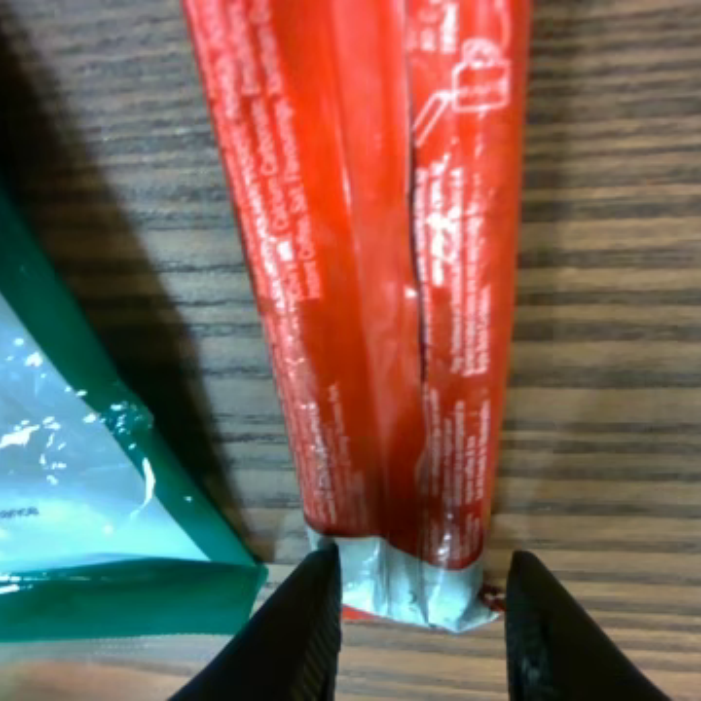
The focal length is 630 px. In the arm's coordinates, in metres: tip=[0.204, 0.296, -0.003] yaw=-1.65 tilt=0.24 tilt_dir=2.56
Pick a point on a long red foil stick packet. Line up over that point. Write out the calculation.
Long red foil stick packet: at (365, 88)
Where the gripper would land: (422, 567)
Error right in the picture ≈ -0.006 m
Error up in the picture ≈ 0.069 m
Picture right, in the arm's axes = (cos(yaw), sin(yaw)) = (cos(-1.65), sin(-1.65)) = (-0.079, -0.997)
Picture up, in the arm's axes = (-sin(yaw), cos(yaw)) = (0.997, -0.079)
Move = error right × picture right + error up × picture up = -0.006 × (-0.079, -0.997) + 0.069 × (0.997, -0.079) = (0.069, 0.001) m
Goal = tip + move = (0.204, 0.296) + (0.069, 0.001) = (0.273, 0.297) m
Length of the move = √(0.069² + 0.001²) = 0.069 m
Lined up before the move (within 0.02 m)? 0.069 ≥ 0.02, so no
